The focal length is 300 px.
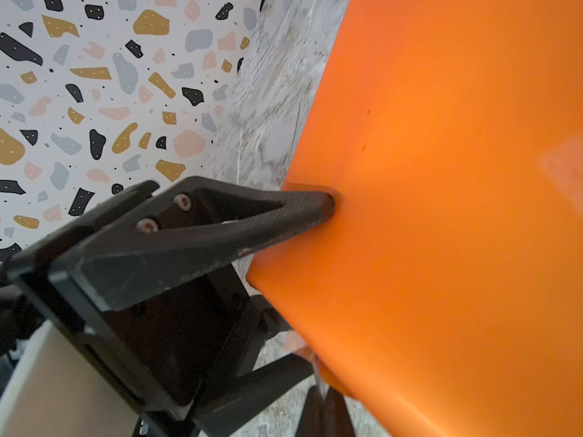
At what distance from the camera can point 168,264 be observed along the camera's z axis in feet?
0.32

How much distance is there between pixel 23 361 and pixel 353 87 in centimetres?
13.9

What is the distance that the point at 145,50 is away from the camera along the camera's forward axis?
0.61 m

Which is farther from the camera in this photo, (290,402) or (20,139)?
(20,139)

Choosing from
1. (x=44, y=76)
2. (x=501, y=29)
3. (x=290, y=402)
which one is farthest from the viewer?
(x=44, y=76)

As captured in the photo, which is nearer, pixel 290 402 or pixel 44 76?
pixel 290 402

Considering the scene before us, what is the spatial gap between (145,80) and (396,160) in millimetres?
663

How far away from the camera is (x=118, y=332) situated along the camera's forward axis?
4.25 inches

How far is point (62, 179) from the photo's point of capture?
2.002 feet

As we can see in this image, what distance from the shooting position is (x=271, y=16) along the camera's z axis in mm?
541

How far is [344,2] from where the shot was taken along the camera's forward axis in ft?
1.04

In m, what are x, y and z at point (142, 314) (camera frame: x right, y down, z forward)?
(-0.054, 0.033, 0.118)

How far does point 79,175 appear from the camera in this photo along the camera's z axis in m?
0.62

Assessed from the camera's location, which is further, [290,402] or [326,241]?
[290,402]

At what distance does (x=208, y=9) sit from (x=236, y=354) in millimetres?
679

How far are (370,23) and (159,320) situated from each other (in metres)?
0.13

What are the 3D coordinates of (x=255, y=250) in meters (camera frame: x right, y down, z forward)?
(-0.011, 0.010, 0.100)

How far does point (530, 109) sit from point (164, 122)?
68.7cm

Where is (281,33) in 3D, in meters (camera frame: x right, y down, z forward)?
(-0.011, -0.255, 0.462)

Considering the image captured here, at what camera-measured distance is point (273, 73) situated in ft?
1.44

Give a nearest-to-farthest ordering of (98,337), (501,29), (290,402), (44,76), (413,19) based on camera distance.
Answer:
(501,29)
(413,19)
(98,337)
(290,402)
(44,76)

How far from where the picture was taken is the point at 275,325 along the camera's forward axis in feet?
0.53
